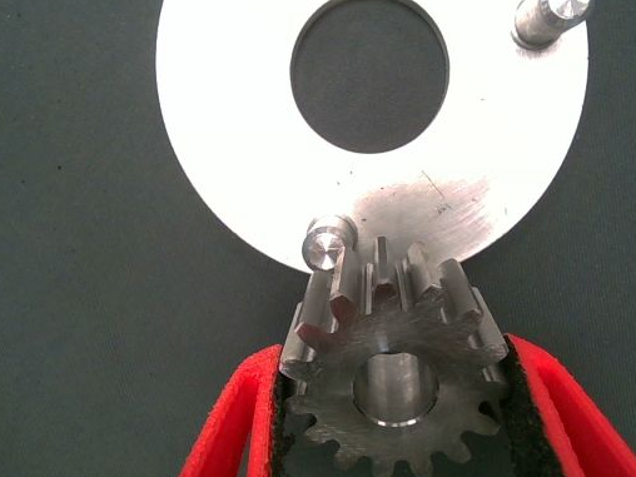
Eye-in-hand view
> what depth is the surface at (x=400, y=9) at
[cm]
15.5cm
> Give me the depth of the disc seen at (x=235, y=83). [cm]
16.0cm
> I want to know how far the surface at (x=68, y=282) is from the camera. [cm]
18.3cm
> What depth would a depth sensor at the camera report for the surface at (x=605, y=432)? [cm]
6.7cm
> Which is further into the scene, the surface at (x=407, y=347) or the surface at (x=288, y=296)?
the surface at (x=288, y=296)
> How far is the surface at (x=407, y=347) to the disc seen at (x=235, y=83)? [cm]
11.3cm
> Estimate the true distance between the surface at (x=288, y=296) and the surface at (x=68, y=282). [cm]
8.2cm
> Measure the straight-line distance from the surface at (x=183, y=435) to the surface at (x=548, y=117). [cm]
17.6cm
